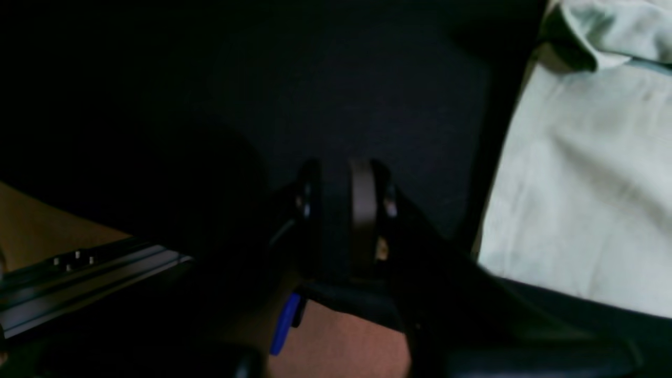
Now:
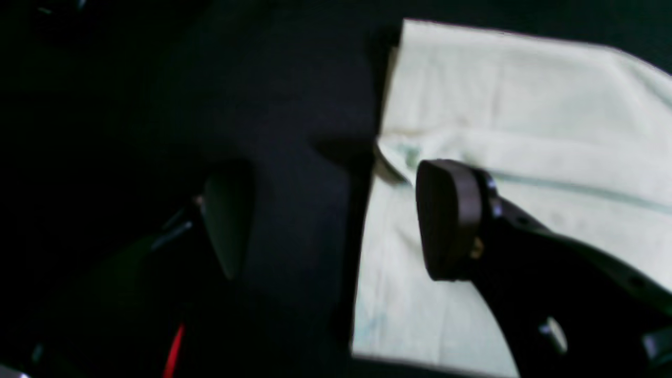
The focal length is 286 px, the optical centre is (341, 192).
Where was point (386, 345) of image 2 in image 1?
[516, 267]
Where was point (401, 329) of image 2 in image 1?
[539, 252]
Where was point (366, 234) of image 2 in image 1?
[511, 137]
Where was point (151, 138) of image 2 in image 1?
[273, 30]
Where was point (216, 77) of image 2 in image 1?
out of view
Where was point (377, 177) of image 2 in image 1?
[538, 66]
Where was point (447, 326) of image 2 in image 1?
[602, 256]
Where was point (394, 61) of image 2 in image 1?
out of view
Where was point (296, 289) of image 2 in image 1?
[415, 196]
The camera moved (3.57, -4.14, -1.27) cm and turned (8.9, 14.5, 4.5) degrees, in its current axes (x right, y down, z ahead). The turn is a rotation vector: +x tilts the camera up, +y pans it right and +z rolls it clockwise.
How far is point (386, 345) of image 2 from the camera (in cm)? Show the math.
Match in image 1: (516, 267)
Lens distortion: small
Without the rotation = (516, 267) rotated by (-8.9, -14.5, -4.5) degrees = (440, 295)
Shift in x = 440 - 386 = 54 px
Pixels from centre = 440 - 341 = 99 px
Depth = (focal length · move right - pixels from centre · move ahead) / shift = (286 · 3.57 - 99 · (-1.27)) / 54 = (1021.02 - (-125.73)) / 54 = 1146.75 / 54 = 21.2 cm
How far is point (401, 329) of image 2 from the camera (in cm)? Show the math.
Match in image 1: (539, 252)
Lens distortion: small
Without the rotation = (539, 252) rotated by (-8.9, -14.5, -4.5) degrees = (457, 277)
Shift in x = 457 - 401 = 56 px
Pixels from centre = 457 - 341 = 116 px
Depth = (focal length · move right - pixels from centre · move ahead) / shift = (286 · 3.57 - 116 · (-1.27)) / 56 = (1021.02 - (-147.32)) / 56 = 1168.34 / 56 = 20.9 cm
